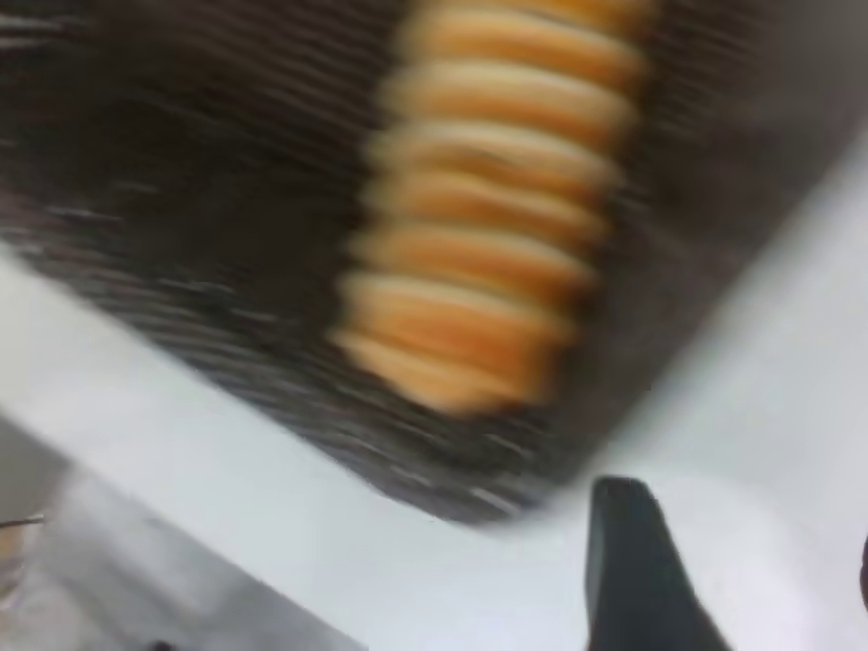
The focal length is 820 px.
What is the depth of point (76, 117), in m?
0.275
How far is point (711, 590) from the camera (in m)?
0.299
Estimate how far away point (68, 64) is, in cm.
29.8
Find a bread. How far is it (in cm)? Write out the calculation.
Position in the image: (505, 94)
Edges: (506, 124), (516, 65)
Apparent size = √((516 - 506)² + (124 - 65)²) = 60 px
True size ≈ 1.6 cm
Distance from the camera = focal length × true size / apparent size = 820 × 1.6 / 60 = 21.9 cm
